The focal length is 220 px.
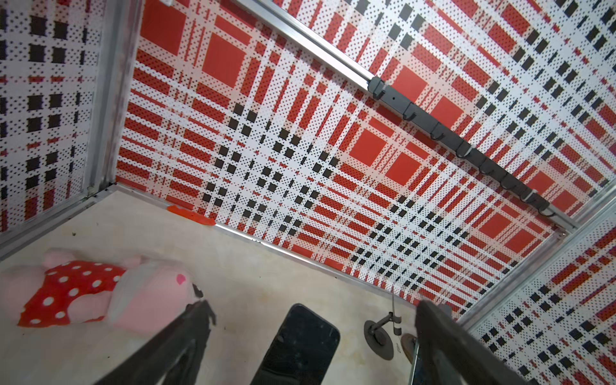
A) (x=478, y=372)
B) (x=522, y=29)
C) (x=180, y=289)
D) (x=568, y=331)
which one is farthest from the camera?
(x=568, y=331)

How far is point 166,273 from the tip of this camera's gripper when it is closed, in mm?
296

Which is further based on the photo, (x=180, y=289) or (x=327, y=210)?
(x=327, y=210)

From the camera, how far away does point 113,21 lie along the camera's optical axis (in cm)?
37.1

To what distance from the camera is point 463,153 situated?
1.665 ft

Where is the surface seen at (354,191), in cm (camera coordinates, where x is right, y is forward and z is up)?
(11.6, 59.6, -0.4)

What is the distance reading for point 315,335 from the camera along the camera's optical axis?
0.857 ft

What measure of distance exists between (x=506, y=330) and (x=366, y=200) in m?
0.64

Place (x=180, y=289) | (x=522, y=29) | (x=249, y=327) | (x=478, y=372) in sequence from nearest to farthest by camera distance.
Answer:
(x=478, y=372) < (x=180, y=289) < (x=249, y=327) < (x=522, y=29)

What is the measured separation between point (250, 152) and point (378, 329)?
525mm

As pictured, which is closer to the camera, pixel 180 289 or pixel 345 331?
pixel 180 289

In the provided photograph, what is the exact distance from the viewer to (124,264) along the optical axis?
1.101ft

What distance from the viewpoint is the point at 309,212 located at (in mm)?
619

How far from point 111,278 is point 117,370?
1.029 ft

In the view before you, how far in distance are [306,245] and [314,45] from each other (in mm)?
492

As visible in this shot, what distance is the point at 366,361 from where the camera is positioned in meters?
0.46

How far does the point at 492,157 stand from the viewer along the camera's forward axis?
56.0 cm

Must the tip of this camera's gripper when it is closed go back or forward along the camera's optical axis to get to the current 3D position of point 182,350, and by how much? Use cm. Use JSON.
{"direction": "back", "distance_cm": 1.9}

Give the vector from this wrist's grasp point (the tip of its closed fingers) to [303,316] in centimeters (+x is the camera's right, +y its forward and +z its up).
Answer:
(-0.9, 17.0, -9.3)

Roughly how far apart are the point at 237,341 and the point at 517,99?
759 millimetres

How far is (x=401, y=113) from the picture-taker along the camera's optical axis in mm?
464

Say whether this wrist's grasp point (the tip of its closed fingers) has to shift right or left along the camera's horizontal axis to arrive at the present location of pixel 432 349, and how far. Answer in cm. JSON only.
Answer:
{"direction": "right", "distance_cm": 4.7}

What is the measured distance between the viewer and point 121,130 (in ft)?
1.56

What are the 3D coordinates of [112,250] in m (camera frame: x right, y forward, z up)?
(-0.350, 0.378, -0.099)

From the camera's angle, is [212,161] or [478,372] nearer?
[478,372]

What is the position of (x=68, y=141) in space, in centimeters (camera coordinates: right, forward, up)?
(-45.5, 40.3, 8.4)

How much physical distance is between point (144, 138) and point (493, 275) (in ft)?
3.62
